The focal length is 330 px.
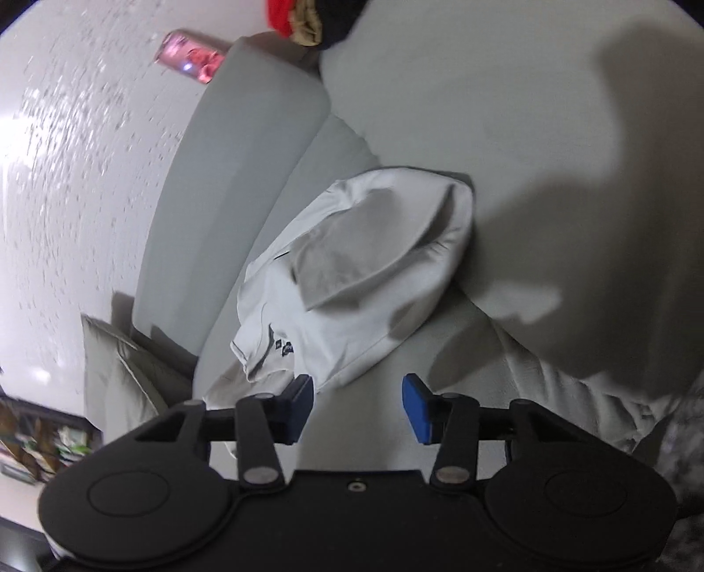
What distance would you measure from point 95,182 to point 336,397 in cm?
86.7

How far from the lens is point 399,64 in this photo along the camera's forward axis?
221 mm

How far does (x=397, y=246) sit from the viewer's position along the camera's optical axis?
0.188 metres

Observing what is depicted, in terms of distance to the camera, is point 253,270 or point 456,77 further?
point 253,270

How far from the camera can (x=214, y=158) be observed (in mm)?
550

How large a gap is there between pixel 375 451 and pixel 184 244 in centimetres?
67.5

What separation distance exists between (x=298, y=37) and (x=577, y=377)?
53.5 cm

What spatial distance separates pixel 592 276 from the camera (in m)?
0.098

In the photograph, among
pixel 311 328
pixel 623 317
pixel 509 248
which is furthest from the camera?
pixel 311 328

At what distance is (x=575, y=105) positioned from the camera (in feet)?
0.292

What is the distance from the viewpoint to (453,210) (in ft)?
0.553

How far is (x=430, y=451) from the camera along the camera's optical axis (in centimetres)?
15.2

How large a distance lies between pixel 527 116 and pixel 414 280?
10.7 centimetres

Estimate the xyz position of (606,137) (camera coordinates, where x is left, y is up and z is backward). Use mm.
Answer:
(-89, 60, -80)

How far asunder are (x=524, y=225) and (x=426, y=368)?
0.093 m

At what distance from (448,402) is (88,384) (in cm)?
145.6

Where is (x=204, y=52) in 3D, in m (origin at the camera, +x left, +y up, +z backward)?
(0.318, 0.524, -0.466)

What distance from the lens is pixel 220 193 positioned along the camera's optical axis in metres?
0.592

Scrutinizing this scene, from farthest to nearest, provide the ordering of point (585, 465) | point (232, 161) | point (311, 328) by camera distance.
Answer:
point (232, 161), point (311, 328), point (585, 465)

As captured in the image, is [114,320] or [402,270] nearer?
[402,270]

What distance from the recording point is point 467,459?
0.063 meters

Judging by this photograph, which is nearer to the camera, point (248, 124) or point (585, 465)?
point (585, 465)

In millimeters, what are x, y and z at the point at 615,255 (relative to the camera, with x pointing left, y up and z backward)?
(-89, 17, -87)
